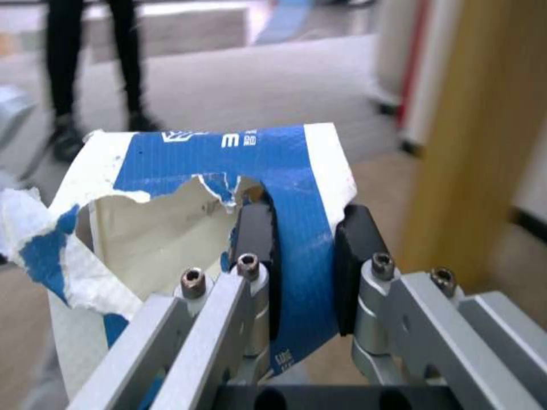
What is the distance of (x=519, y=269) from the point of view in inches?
29.88

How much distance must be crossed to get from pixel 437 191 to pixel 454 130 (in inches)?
3.71

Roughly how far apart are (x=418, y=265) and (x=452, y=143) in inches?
8.87

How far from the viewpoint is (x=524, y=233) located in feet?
2.794

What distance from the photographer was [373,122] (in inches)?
54.47

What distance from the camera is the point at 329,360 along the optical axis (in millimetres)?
609

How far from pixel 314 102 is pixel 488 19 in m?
1.220

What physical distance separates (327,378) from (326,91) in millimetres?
1375

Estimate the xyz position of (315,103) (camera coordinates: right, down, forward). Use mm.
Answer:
(237, -428, 1563)

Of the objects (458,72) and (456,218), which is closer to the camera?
(458,72)

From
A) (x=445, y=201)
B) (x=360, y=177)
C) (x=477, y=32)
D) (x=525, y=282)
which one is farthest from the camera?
(x=360, y=177)

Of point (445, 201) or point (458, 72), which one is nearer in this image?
point (458, 72)

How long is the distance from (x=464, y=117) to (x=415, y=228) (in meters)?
0.174

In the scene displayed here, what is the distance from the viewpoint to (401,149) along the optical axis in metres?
1.205

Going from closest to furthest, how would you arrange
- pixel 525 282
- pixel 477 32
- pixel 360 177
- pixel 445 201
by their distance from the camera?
pixel 477 32 → pixel 445 201 → pixel 525 282 → pixel 360 177

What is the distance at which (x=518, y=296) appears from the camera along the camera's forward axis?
2.301 ft

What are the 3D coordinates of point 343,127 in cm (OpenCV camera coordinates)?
(34.0, -28.5, 135.3)

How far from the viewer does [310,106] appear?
5.053 feet

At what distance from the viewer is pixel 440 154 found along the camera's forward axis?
1.544 ft

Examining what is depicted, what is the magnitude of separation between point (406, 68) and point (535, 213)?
2.711 ft

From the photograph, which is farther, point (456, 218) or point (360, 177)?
point (360, 177)

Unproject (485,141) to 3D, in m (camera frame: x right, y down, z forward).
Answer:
(0.395, -0.089, 0.511)

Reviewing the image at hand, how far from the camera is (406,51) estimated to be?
1.431 m
